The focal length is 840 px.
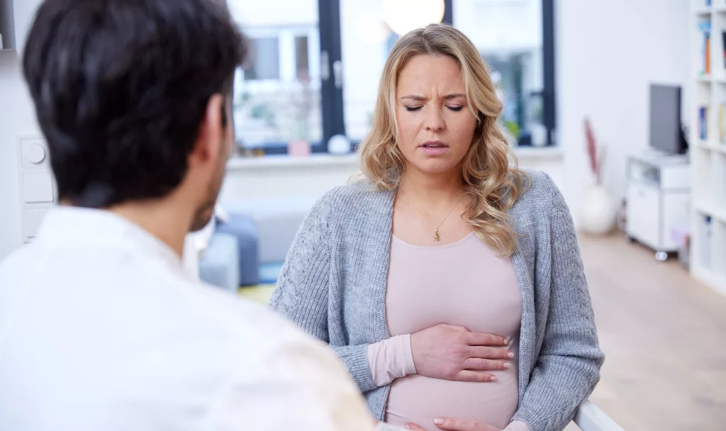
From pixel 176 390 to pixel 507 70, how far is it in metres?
6.56

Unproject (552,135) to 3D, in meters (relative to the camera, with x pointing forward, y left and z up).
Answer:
(6.95, -1.57, 0.67)

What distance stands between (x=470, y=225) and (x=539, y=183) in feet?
0.60

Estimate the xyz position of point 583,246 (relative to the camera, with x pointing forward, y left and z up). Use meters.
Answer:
(6.30, -1.66, -0.23)

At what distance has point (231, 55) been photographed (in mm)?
787

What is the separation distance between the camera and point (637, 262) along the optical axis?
573 centimetres

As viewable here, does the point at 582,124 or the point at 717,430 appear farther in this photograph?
the point at 582,124

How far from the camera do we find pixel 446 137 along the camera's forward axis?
5.45 feet

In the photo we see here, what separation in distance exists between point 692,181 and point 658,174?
86 centimetres

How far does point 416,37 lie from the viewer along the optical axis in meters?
1.70

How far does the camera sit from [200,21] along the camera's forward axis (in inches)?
29.3

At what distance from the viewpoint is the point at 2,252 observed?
1688mm

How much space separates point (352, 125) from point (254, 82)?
0.87m

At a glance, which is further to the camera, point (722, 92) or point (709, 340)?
point (722, 92)

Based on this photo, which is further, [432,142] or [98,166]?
[432,142]

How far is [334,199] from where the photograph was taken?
1.71 m

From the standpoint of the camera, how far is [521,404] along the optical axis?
5.28 ft

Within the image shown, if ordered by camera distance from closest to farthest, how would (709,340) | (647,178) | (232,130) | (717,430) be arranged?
(232,130) < (717,430) < (709,340) < (647,178)

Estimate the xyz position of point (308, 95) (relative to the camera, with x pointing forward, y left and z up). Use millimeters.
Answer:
(6762, 437, 967)

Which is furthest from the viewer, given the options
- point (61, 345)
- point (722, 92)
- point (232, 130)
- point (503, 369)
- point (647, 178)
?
point (647, 178)

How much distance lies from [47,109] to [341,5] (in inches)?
242

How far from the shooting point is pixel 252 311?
70 cm

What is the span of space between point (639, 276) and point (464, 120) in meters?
4.02
